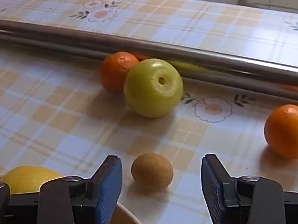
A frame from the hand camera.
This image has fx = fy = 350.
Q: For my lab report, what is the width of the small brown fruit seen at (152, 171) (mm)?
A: 29
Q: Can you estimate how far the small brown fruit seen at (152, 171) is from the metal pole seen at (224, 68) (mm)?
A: 116
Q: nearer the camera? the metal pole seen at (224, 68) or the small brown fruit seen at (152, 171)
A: small brown fruit
